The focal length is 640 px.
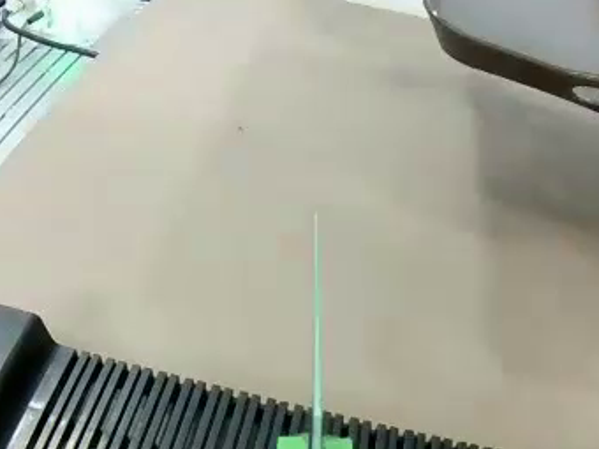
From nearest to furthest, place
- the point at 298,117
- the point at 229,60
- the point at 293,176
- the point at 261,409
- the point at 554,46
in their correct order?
the point at 261,409 → the point at 554,46 → the point at 293,176 → the point at 298,117 → the point at 229,60

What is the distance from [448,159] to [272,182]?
0.18 m

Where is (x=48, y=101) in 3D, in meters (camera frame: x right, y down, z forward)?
(-0.346, -0.178, 0.819)

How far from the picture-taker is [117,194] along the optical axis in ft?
1.59

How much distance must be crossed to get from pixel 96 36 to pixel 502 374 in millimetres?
846

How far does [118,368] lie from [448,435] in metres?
0.20

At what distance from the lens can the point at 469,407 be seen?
374 mm

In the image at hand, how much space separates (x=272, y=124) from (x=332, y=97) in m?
0.09

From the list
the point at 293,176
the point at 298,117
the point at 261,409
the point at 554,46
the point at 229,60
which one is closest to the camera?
the point at 261,409

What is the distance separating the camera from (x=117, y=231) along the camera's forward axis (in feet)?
1.49

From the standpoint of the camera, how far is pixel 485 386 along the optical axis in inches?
15.27

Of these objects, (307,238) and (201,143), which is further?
(201,143)

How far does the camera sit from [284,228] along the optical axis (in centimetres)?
47.7

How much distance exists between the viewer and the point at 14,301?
1.278 ft

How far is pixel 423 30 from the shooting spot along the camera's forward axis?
81.6 centimetres

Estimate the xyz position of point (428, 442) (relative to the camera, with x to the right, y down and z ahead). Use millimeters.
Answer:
(73, 121, 331)

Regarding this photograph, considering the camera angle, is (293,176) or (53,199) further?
(293,176)

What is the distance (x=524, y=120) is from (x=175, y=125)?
1.238ft

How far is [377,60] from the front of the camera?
723mm

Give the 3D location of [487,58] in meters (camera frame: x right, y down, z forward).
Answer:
(0.116, -0.105, 0.372)

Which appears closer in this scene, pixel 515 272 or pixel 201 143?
pixel 515 272

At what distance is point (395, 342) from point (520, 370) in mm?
90

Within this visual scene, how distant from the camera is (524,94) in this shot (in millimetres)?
723
